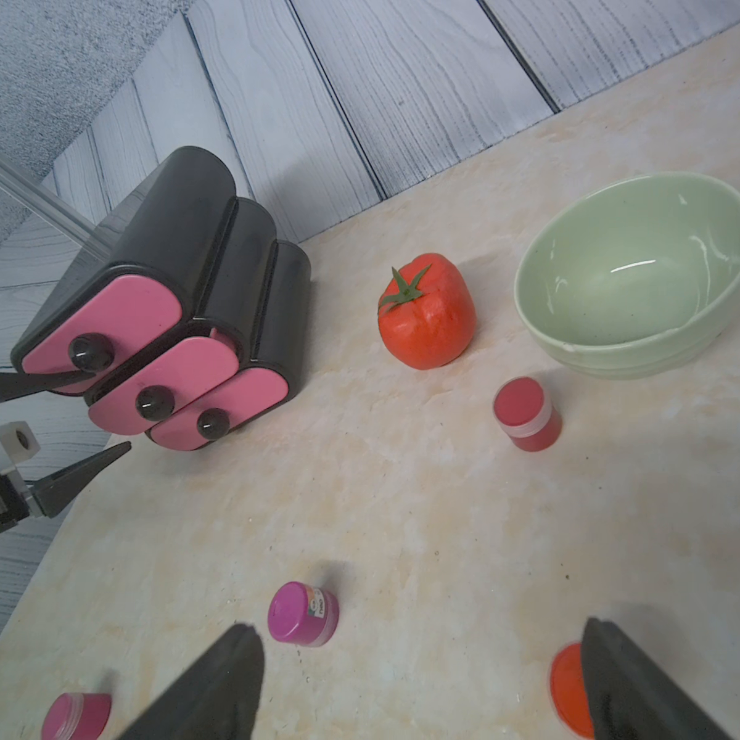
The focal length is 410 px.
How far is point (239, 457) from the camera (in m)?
0.425
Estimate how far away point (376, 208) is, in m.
0.528
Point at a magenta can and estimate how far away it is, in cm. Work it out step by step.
Location: (303, 616)
Endpoints: (269, 608), (337, 620)
Size in the image = sqrt((337 - 269)**2 + (620 - 608)**2) = 69 px
True size ~ 4.3 cm
Distance from the camera = focal length * true size / size in the image = 410 * 4.3 / 69 = 25.6 cm
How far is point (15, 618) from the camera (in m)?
0.522
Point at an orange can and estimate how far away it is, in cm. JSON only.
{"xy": [566, 692], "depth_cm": 16.4}
